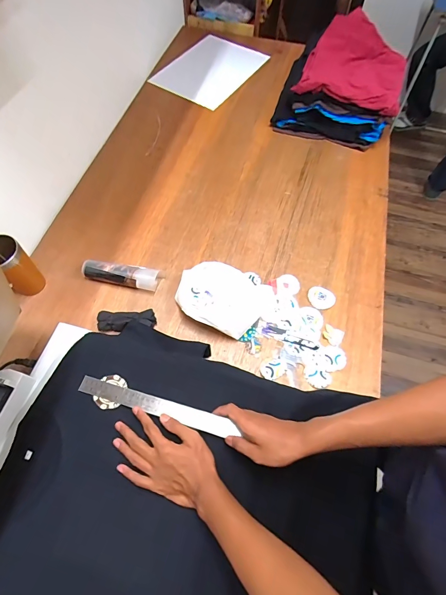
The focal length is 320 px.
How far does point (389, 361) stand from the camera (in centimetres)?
153.3

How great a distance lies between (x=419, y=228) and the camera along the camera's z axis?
6.419ft

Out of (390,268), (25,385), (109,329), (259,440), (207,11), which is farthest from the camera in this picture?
(390,268)

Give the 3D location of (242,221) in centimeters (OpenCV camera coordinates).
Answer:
(5.5, -21.3, 88.5)

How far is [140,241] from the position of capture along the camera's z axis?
0.85m

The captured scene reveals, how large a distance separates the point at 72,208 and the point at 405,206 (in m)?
1.98

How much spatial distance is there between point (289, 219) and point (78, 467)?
0.75 meters

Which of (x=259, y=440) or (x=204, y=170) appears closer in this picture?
(x=259, y=440)

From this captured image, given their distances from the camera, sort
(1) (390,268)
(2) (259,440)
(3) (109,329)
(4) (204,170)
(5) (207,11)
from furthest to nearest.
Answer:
(1) (390,268) > (5) (207,11) > (4) (204,170) > (3) (109,329) > (2) (259,440)

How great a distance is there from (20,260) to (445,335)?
1.85 metres

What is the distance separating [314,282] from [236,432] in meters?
0.44

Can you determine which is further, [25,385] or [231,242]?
[231,242]

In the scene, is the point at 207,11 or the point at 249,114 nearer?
the point at 249,114

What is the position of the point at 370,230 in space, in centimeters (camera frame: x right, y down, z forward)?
(41.8, -18.9, 90.2)

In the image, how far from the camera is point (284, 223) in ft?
2.91

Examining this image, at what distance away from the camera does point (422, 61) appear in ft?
5.98

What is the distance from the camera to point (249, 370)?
0.70m

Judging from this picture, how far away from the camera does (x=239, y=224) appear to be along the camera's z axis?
88.0 centimetres

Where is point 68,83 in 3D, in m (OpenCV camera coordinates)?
(-0.398, -0.552, 0.818)

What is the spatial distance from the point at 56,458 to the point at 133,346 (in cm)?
21.8

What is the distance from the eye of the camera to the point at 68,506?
0.49 m

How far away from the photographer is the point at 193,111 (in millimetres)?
1086

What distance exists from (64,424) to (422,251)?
2017mm
